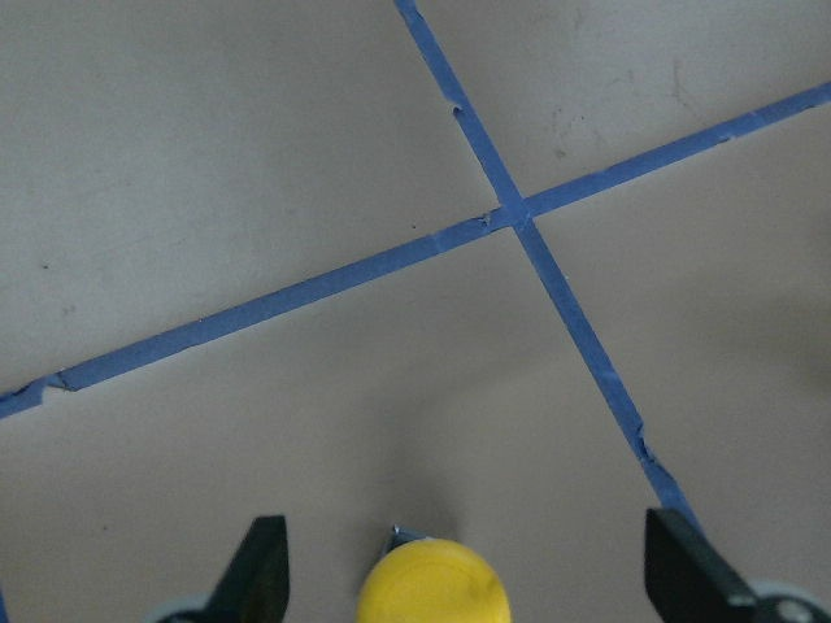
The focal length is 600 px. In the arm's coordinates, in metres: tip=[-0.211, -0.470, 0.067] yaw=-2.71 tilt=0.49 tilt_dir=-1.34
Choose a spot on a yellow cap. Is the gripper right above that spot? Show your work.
Yellow cap: at (434, 580)
Where the gripper would land: (432, 534)
Offset right in the image ≈ -0.008 m
Offset up in the image ≈ -0.013 m
Image right, in the arm's axes = (cos(yaw), sin(yaw)) = (cos(-2.71), sin(-2.71)) = (-0.908, -0.418)
Image up, in the arm's axes = (-sin(yaw), cos(yaw)) = (0.418, -0.908)
Move = offset right × image right + offset up × image up = -0.008 × (-0.908, -0.418) + (-0.013) × (0.418, -0.908) = (0.002, 0.015) m
Goal = tip + move = (-0.211, -0.470) + (0.002, 0.015) = (-0.209, -0.455) m
Length of the move = √(0.002² + 0.015²) = 0.015 m
Lined up (within 0.02 m)? 0.015 < 0.02, so yes
